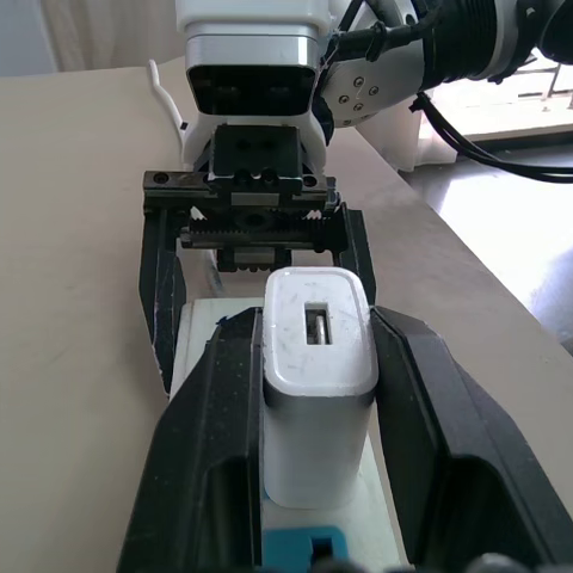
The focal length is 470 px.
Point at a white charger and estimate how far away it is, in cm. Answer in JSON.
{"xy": [315, 393], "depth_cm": 8.4}
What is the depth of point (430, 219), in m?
0.275
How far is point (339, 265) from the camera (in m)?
0.179
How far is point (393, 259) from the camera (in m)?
0.246
